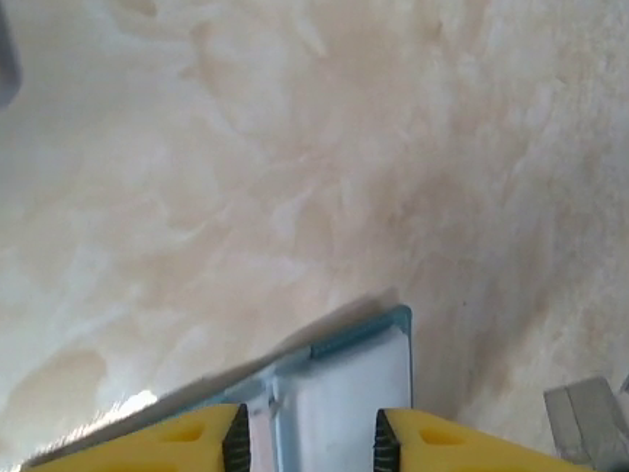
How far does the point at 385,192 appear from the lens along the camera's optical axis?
241 millimetres

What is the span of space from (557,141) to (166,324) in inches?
12.36

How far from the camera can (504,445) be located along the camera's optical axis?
0.076m

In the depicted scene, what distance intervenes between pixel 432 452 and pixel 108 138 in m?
0.114

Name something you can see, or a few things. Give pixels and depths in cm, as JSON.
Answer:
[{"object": "card", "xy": [355, 373], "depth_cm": 21.7}]

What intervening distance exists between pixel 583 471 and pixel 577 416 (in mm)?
148

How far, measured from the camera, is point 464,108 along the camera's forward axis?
285mm

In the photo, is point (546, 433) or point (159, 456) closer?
point (159, 456)

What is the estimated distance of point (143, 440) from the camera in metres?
0.076

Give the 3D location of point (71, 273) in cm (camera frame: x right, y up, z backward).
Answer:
(-6.1, -0.9, -14.3)

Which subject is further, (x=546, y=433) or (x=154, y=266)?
(x=546, y=433)

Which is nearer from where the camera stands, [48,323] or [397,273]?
[48,323]

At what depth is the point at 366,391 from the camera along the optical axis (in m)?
0.223

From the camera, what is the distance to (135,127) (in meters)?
0.153

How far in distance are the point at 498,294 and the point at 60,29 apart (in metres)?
0.277

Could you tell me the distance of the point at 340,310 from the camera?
0.742 feet

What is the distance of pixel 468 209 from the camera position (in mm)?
299

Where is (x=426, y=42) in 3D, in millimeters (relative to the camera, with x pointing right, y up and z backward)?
(50, 87, -254)
